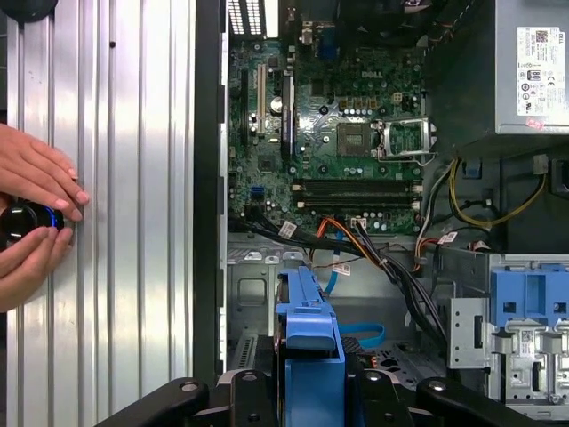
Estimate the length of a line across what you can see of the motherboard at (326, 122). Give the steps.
True size ≈ 22.5 cm
Opposite edges: (322, 216), (331, 24)
Size in the image = sqrt((331 - 322)^2 + (216 - 24)^2) = 192 px
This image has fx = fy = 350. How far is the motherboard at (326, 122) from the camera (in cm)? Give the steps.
Depth = focal length * true size / size in the image = 350 * 22.5 / 192 = 41.0 cm
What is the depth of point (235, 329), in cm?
45.4
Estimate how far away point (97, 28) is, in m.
0.46
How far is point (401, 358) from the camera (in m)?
0.43
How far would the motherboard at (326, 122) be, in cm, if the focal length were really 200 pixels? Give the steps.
Depth = focal length * true size / size in the image = 200 * 22.5 / 192 = 23.4 cm
